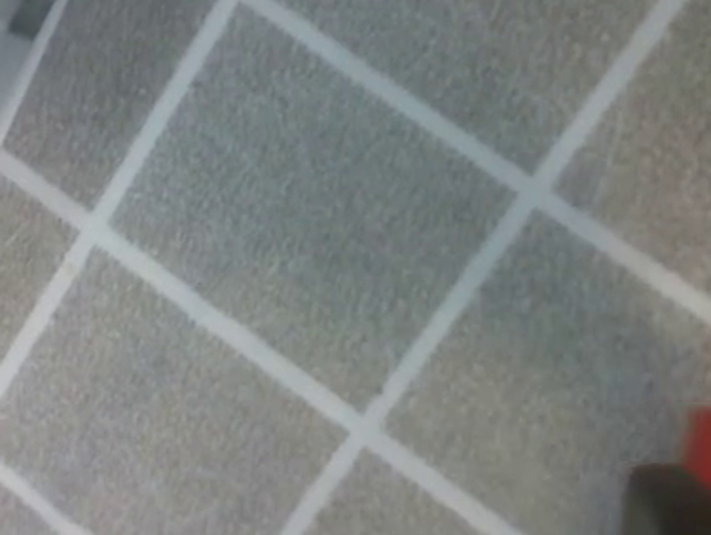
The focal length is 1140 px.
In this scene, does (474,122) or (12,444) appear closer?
(474,122)

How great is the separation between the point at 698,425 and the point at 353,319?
0.151ft

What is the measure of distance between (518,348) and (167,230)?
0.05 m

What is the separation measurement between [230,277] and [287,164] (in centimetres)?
1.8

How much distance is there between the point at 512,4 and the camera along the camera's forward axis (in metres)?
0.14

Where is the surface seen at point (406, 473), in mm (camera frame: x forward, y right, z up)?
(154, 7, -28)

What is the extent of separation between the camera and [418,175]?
15.0cm

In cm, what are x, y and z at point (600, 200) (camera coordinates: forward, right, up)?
(14.5, 3.0, 0.8)

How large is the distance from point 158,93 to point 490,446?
2.58 inches

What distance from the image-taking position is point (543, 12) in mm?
144

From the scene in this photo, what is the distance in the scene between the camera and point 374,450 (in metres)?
0.15

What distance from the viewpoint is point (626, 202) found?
0.14m

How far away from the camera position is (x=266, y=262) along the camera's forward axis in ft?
0.51

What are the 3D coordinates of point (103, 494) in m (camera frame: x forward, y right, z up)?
(0.166, -0.037, -0.033)

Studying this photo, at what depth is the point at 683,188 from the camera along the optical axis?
0.467 ft

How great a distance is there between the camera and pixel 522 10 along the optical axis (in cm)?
14.5

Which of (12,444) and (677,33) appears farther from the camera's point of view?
(12,444)

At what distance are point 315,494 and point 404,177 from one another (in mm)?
46

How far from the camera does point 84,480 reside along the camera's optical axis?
166mm

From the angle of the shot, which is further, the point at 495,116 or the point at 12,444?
the point at 12,444
